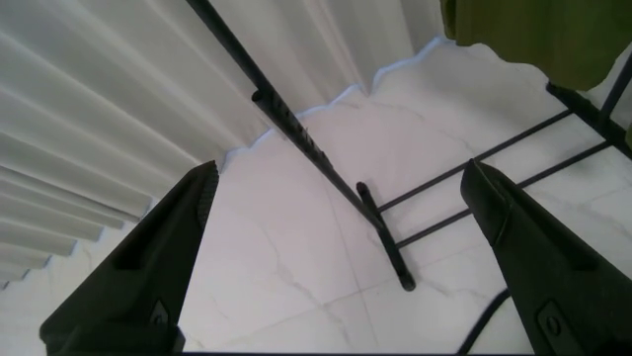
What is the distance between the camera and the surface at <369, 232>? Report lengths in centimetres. About 113.5 cm.
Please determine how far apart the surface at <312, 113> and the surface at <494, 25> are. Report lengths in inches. About 36.9 in.
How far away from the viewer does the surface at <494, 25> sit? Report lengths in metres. About 0.639 m.
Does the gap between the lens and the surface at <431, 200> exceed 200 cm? No.
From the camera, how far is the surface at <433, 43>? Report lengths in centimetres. About 136.2 cm.
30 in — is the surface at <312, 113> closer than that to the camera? No.
